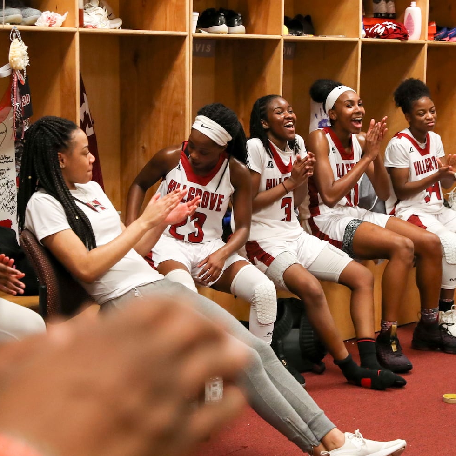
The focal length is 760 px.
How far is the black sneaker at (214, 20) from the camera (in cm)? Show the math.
Edge pixels: (196, 26), (227, 26)
True size across the view ≈ 14.9 cm
Size in the image = 227 - 196 = 31 px
Distance from the camera = focal length * true size / size in the image = 760 * 14.9 / 31 = 365.3 cm
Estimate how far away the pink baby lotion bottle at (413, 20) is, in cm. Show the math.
Edge pixels: (412, 1), (412, 40)
True size across the view ≈ 22.6 cm
Size in the image = 40 - 1 = 39 px
Distance from the camera = focal length * true size / size in the image = 760 * 22.6 / 39 = 440.4 cm
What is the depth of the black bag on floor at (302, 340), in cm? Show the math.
Edge pixels: (279, 297), (317, 374)
True size across the view ≈ 35.7 cm
Size in the image = sqrt((317 - 279)^2 + (374 - 297)^2) = 86 px
Distance from the camera = focal length * true size / size in the image = 760 * 35.7 / 86 = 315.5 cm
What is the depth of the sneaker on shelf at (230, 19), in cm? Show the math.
Edge pixels: (219, 8), (245, 33)
True size across the view ≈ 17.7 cm
Size in the image = sqrt((245 - 219)^2 + (33 - 8)^2) = 36 px
Distance from the camera = focal length * true size / size in the image = 760 * 17.7 / 36 = 373.7 cm
